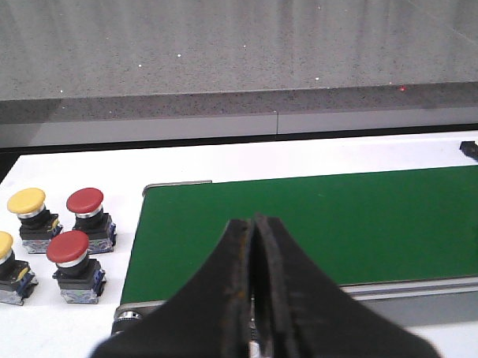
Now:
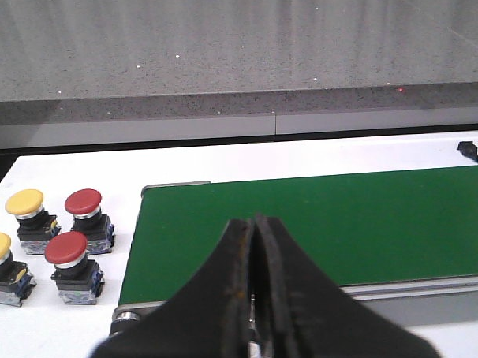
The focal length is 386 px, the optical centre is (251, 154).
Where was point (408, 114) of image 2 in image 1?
[410, 114]
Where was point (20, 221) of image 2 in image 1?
[22, 220]
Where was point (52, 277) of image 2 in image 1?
[54, 276]
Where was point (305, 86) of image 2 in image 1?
[307, 85]
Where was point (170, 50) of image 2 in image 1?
[172, 49]
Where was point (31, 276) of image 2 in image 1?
[32, 275]
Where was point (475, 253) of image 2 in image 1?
[477, 253]
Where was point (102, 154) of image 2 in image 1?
[103, 154]
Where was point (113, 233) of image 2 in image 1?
[115, 232]
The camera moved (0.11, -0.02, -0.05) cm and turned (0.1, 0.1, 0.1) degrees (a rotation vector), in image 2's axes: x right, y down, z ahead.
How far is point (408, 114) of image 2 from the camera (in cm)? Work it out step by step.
In image 1: (410, 114)
Lens distortion: small
Corrected for the turn = (410, 114) rotated by (-0.1, -0.1, -0.1) degrees = (409, 114)
Parallax in x = 409 − 408 = 1 px, too small to triangulate
Depth ≈ 63.0 cm
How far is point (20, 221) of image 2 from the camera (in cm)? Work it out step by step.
In image 1: (22, 220)
Lens distortion: small
Corrected for the turn = (22, 220) rotated by (-0.1, -0.1, -0.1) degrees = (21, 221)
Parallax in x = 21 − 20 = 1 px, too small to triangulate
Depth ≈ 42.2 cm
